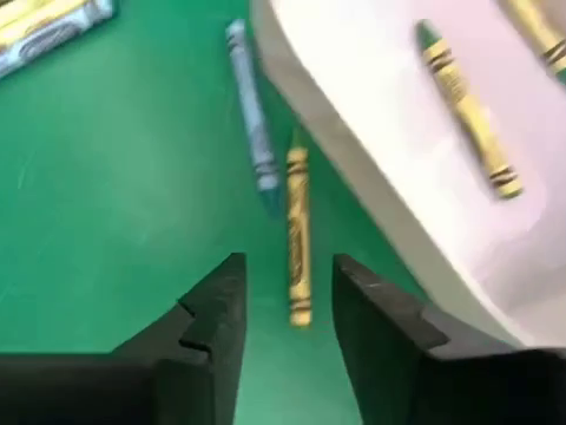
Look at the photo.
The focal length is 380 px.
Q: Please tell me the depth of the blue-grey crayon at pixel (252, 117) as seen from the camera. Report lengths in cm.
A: ~17.2 centimeters.
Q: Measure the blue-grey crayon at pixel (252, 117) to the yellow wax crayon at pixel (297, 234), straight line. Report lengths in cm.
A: ~5.6 centimeters.
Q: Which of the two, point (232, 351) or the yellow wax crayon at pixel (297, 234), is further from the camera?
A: The yellow wax crayon at pixel (297, 234).
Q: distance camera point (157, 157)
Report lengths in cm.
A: ~17.1 centimeters.
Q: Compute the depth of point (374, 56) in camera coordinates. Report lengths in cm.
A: ~18.2 centimeters.
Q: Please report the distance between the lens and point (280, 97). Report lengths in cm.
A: ~17.9 centimeters.
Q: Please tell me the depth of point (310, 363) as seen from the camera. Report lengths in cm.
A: ~17.3 centimeters.
